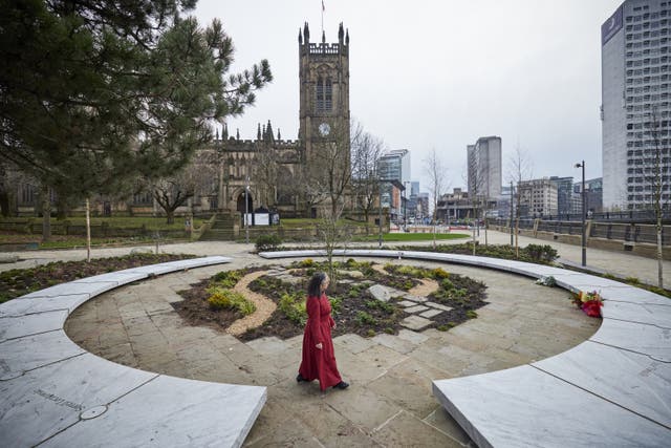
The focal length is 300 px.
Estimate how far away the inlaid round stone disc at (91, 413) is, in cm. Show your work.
Opposite edges: (79, 417), (107, 407)
Physical size ≈ 28.1 cm
Size in the image = √((107 − 79)² + (417 − 407)²) = 30 px
Depth = focal length × physical size / size in the image = 300 × 28.1 / 30 = 281.0 cm
